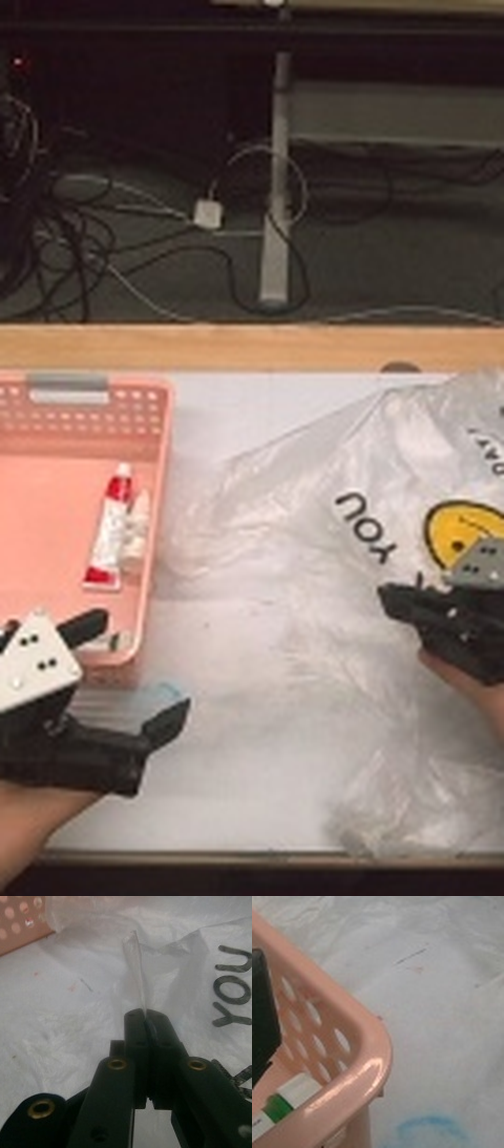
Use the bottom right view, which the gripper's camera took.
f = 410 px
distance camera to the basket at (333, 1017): 12.4 centimetres
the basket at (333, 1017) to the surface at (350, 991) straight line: 11.1 centimetres
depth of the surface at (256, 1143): 9.4 centimetres
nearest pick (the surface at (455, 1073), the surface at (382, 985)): the surface at (455, 1073)
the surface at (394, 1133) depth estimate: 17.8 centimetres
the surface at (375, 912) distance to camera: 28.1 centimetres
